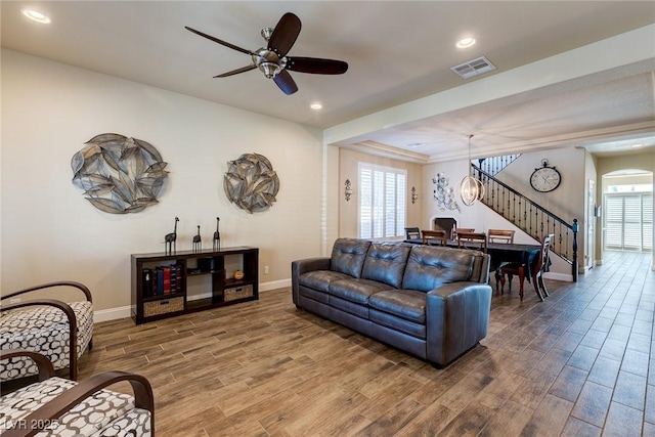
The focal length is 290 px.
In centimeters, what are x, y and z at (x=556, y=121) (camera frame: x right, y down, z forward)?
(398, -169, 512)

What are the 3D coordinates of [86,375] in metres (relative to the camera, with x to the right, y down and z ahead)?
(-2.04, 1.33, 2.49)

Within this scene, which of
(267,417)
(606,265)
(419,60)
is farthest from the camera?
(606,265)

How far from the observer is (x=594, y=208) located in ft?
25.4

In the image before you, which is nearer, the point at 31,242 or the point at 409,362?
the point at 409,362

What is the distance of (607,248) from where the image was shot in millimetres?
11141

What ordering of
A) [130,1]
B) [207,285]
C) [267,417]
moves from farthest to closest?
1. [207,285]
2. [130,1]
3. [267,417]

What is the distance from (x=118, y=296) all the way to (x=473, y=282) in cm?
431

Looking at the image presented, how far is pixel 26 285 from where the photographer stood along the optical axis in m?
3.29

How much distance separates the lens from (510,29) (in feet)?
8.84

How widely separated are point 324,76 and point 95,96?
285 centimetres

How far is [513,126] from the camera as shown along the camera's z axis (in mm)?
5387

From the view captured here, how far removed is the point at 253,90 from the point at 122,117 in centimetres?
172

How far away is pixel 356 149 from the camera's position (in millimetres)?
6645

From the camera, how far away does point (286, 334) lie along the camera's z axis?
3355 millimetres

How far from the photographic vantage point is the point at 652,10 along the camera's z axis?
2428 millimetres

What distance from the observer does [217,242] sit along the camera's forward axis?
462 centimetres

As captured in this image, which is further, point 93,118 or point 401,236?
point 401,236

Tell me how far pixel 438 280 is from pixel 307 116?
11.6 feet

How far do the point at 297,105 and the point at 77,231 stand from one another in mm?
3384

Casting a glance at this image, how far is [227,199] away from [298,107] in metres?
1.86

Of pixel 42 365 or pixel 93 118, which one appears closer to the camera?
pixel 42 365

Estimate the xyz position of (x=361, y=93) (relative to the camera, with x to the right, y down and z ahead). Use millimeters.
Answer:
(486, -1769, 4172)
